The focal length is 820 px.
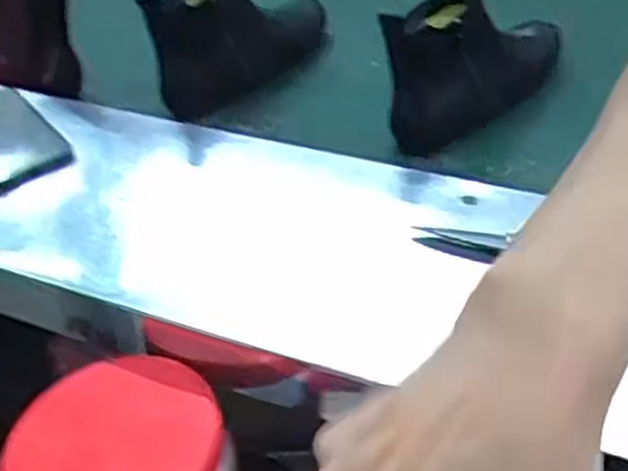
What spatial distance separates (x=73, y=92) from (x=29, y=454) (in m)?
0.495

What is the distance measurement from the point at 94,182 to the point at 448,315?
34.8cm

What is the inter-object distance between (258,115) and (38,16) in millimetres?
250

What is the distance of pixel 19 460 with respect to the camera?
21.07 inches

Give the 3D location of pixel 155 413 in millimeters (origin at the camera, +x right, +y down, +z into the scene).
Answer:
(-103, 117, 548)

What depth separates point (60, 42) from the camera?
0.898 m

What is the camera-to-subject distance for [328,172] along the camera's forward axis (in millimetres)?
728

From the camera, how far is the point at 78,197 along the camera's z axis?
0.734 meters

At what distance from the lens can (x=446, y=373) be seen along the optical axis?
0.744ft

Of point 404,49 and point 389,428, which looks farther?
point 404,49

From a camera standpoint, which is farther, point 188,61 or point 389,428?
point 188,61

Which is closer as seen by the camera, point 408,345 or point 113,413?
point 113,413

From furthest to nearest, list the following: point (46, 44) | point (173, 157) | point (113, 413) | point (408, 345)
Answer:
point (46, 44)
point (173, 157)
point (408, 345)
point (113, 413)

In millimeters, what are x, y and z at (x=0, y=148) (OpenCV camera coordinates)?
(-295, -82, 803)

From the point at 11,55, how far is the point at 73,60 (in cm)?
7.7

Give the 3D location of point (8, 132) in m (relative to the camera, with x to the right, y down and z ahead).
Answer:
(-0.293, -0.099, 0.819)

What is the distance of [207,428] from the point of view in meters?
0.547

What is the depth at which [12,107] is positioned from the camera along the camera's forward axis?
849mm

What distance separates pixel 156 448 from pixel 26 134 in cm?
40.5

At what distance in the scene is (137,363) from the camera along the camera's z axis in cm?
61.5

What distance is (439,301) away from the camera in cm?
65.9

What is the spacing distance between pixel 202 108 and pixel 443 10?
0.992 ft

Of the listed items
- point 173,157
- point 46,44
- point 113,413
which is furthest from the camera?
point 46,44
